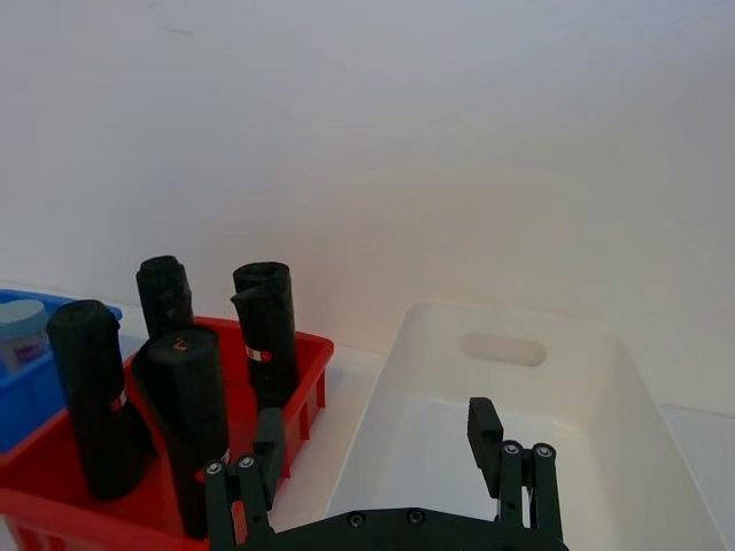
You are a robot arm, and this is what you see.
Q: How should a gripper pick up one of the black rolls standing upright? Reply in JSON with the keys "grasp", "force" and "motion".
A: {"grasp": "close the fingers around the sides near the top of the roll", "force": "gentle but firm, so the roll isn't crushed", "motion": "lift straight up until it clears the rim and the neighbouring rolls"}
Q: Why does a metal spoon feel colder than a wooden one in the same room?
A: Metal conducts heat away from your hand faster than wood does.
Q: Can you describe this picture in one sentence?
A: A black two-fingered gripper is in front of a red bin holding several black rolls, with an empty white bin to the right and part of a blue bin on the left, all against a plain white wall.
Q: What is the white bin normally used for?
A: Storing or carrying things
Q: Does the spot at pixel [323, 297] appear deeper in the image than the white box @ [643, 402]?
A: yes
